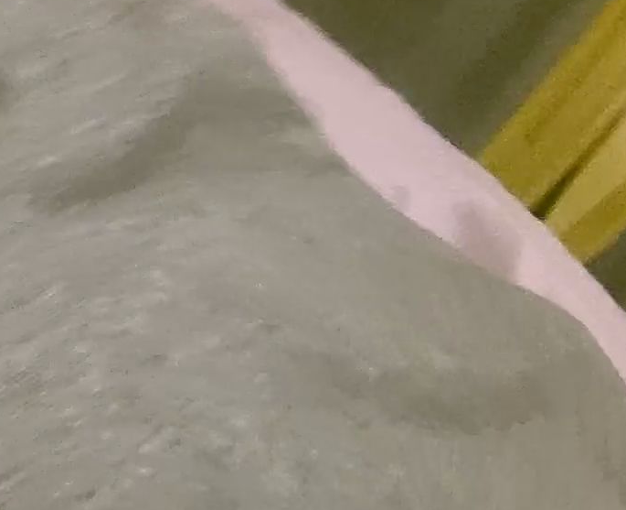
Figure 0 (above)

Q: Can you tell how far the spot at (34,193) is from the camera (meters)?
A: 0.184 m
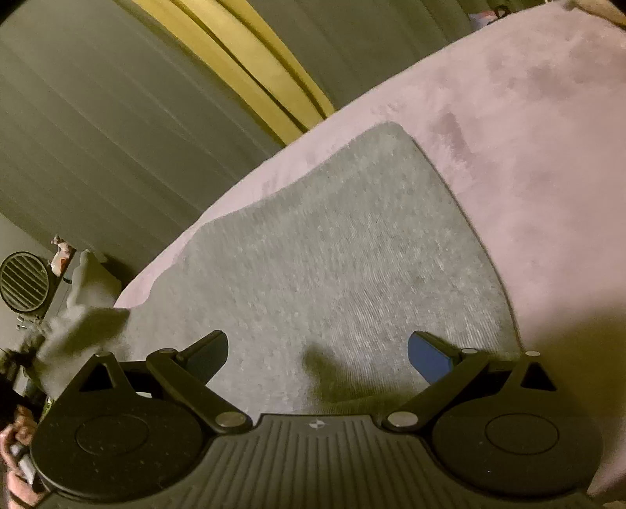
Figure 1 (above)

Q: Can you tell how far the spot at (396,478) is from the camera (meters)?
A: 0.039 m
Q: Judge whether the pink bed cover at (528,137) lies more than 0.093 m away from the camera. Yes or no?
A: yes
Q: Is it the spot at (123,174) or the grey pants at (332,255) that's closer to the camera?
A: the grey pants at (332,255)
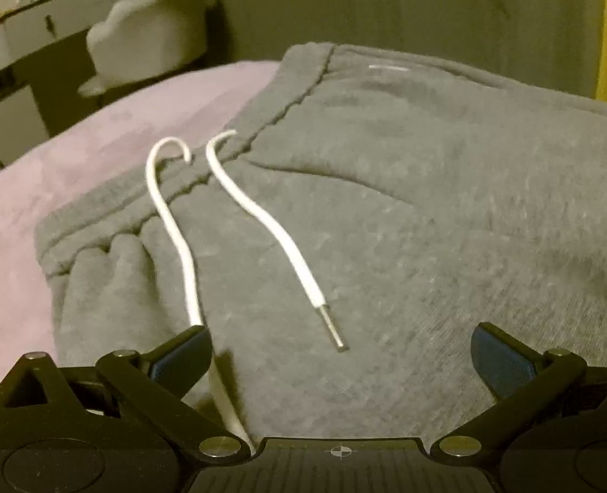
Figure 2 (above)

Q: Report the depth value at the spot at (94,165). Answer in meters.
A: 0.343 m
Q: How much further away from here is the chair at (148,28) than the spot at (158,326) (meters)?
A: 0.847 m
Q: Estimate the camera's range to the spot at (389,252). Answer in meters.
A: 0.172 m
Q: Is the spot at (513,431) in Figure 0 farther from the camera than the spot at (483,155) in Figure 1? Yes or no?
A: yes
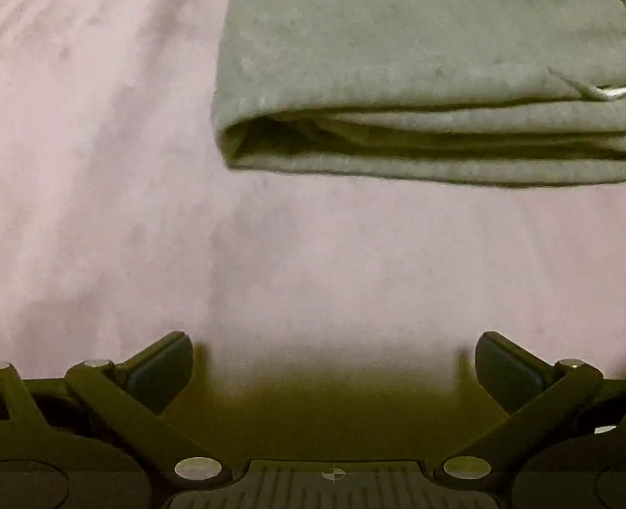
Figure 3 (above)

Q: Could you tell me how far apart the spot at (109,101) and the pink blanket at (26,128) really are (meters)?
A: 0.051 m
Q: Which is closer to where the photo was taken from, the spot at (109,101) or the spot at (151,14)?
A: the spot at (109,101)
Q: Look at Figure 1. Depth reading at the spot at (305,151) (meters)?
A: 0.410 m
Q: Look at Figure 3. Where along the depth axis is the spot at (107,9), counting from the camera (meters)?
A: 0.269 m
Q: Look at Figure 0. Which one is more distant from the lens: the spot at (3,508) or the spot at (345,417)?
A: the spot at (345,417)
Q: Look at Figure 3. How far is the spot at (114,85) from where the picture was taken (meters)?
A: 0.226 m
